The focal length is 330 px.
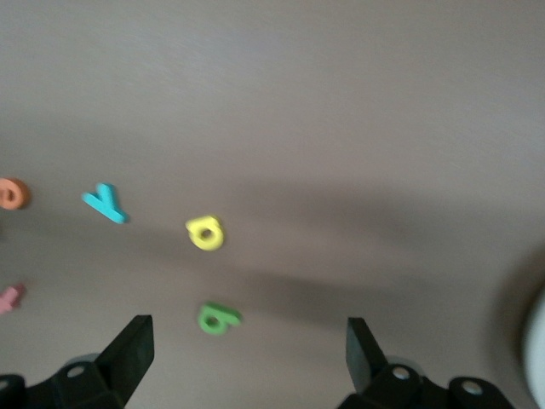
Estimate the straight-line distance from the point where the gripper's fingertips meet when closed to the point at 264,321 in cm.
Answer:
12.6

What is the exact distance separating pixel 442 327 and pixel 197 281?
210 millimetres

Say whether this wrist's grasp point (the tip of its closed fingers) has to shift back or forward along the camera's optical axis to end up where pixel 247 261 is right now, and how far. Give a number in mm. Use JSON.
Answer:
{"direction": "forward", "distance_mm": 108}

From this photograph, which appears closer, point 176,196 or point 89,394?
point 89,394

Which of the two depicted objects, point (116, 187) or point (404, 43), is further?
point (116, 187)

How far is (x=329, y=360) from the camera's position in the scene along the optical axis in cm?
28.8

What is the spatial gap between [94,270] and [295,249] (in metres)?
0.17

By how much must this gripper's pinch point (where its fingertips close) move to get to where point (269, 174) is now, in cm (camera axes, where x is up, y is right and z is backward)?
(8.4, 0.7, -9.1)

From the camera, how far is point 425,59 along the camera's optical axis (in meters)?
0.23

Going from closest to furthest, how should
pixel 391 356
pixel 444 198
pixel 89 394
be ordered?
pixel 89 394 < pixel 444 198 < pixel 391 356

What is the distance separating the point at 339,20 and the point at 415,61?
6.2 cm

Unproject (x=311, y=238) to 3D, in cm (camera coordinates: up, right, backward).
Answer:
(-2.6, 2.9, -26.4)

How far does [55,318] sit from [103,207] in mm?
122

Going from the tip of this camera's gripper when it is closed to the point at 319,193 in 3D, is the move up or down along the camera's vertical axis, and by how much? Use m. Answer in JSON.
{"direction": "up", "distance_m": 0.069}

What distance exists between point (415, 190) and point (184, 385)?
266 mm

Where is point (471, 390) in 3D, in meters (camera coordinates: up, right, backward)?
(-0.053, 0.057, -0.094)

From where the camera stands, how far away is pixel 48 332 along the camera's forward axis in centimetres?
29.9

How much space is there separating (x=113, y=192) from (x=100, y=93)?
0.250 feet

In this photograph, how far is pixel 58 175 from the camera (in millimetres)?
265

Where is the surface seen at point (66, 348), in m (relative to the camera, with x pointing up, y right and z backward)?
(-0.131, -0.192, -0.301)

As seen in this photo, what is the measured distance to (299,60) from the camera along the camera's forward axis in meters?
0.24

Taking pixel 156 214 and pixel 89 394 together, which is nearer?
pixel 89 394

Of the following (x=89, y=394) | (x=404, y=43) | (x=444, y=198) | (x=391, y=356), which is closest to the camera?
(x=89, y=394)

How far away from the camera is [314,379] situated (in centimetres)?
29.3

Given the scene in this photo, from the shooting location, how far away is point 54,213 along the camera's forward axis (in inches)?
10.72

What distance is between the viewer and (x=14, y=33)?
243mm

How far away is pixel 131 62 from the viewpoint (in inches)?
9.55
